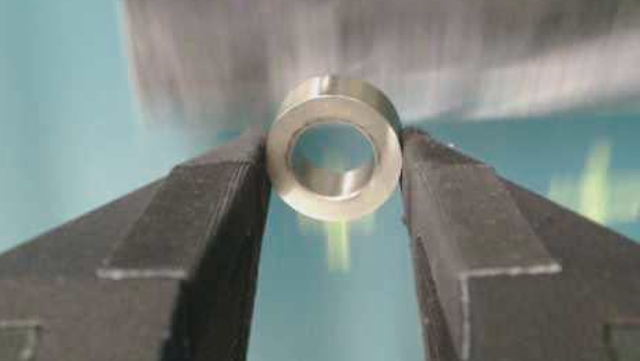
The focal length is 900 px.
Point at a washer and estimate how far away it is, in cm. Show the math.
Location: (324, 194)
Opposite edges: (334, 77), (334, 220)
Apparent size = 220 - 77 = 143 px
Actual size ≈ 2.4 cm
Depth = focal length · actual size / apparent size = 900 · 2.4 / 143 = 15.1 cm
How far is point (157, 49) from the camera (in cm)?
21.3
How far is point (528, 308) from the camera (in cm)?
8.4
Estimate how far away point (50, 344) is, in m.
0.080
